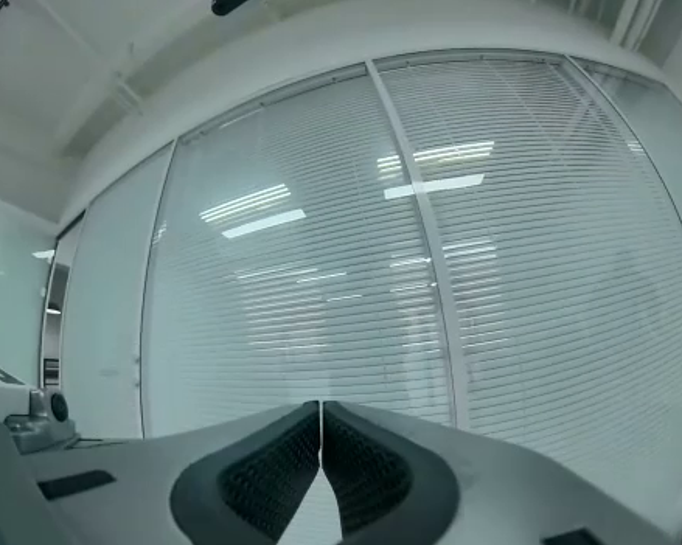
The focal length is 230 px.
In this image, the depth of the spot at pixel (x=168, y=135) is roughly 1.11 m.
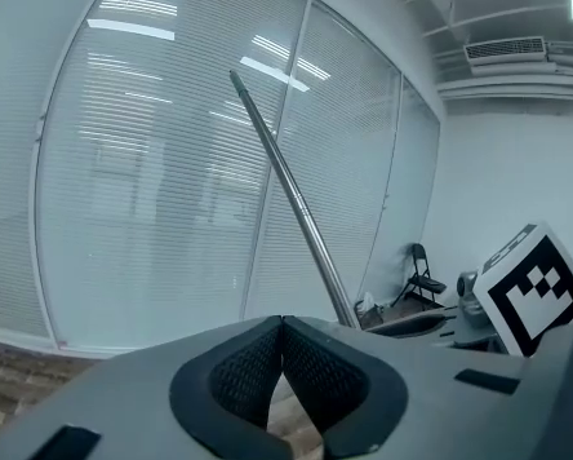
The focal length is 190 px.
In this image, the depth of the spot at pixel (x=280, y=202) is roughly 1.02 m.
